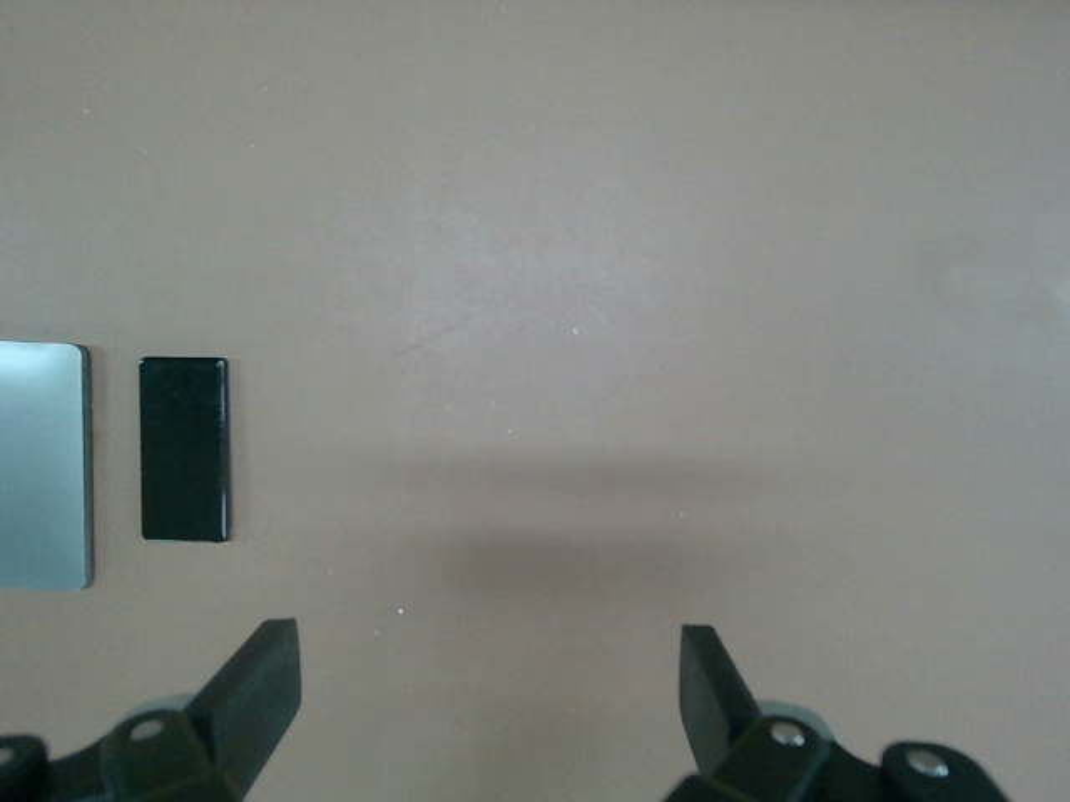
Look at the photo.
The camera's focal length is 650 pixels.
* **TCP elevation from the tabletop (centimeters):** 38.4
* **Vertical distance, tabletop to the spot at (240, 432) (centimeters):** 0.0
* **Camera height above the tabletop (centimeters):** 54.3
